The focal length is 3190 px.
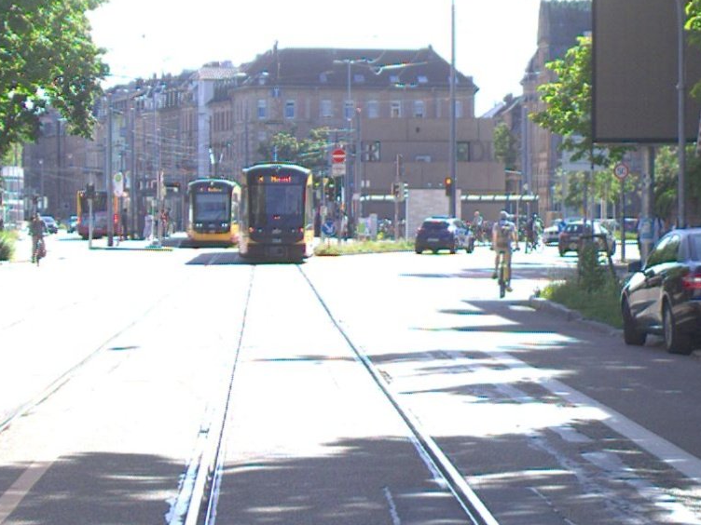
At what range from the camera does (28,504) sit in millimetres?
16777

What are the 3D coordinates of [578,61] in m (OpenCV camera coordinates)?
(4.30, -3.75, 60.27)

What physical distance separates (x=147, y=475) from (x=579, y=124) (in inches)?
1661

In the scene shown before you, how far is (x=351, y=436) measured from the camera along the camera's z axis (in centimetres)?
2216

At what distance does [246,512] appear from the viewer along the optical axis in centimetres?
1647

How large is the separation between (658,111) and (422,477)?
115 feet

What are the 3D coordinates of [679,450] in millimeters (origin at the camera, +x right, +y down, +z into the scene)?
(2153, 1223, 20956)

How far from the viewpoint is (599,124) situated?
6041cm

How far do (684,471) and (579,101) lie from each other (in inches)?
1639

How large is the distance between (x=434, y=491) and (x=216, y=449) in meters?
3.48

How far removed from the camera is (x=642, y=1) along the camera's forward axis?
53.3 m

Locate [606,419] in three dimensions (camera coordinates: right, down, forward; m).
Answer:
(1.92, 1.17, 23.99)

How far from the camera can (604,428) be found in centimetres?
2280

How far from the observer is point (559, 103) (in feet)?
197

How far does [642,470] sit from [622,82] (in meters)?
34.5

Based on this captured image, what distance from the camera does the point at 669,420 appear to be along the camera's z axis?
24192 mm

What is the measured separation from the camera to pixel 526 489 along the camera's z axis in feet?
58.2
